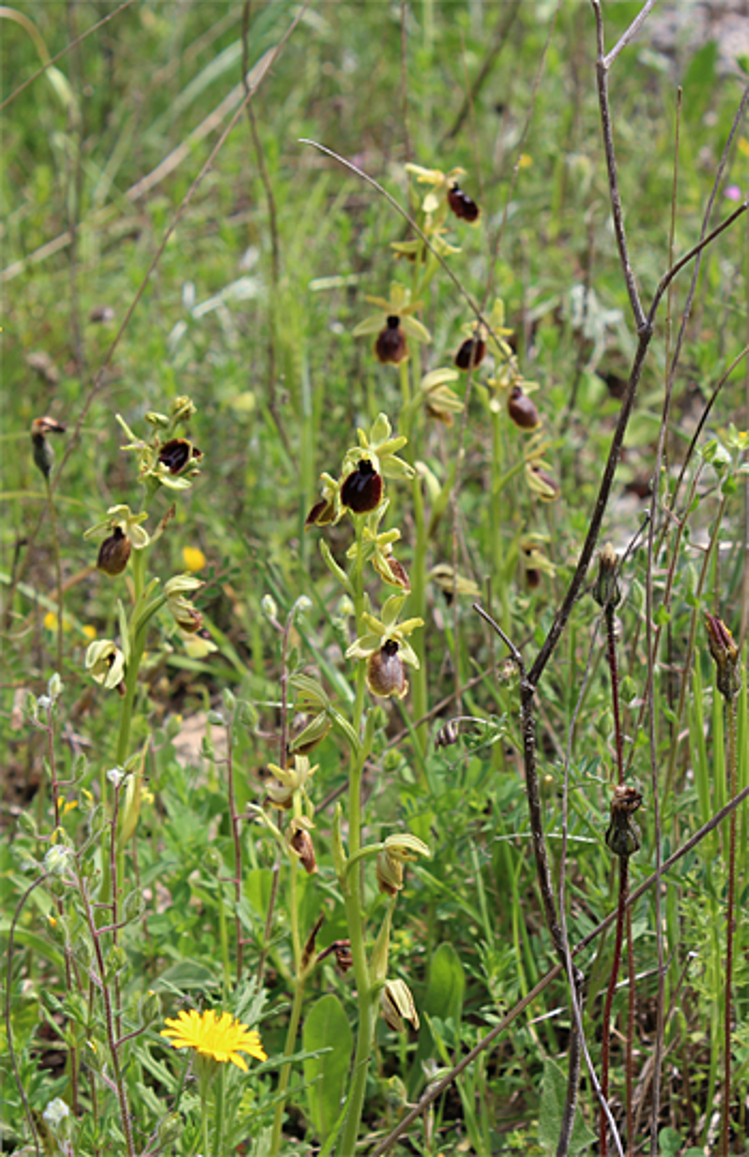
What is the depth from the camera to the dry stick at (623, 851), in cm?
72.2
